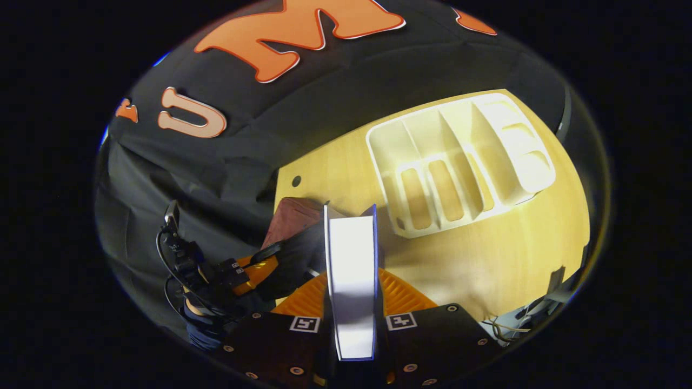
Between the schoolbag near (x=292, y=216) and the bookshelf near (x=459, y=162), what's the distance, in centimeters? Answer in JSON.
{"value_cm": 47.2}
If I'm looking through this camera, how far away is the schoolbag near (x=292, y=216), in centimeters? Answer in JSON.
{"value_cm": 48.5}
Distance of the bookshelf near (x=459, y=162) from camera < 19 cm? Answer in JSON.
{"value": false}
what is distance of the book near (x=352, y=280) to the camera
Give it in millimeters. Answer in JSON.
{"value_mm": 112}
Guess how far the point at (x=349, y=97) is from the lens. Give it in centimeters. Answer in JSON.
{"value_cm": 40.3}
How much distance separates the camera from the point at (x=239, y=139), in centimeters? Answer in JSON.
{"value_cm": 51.5}
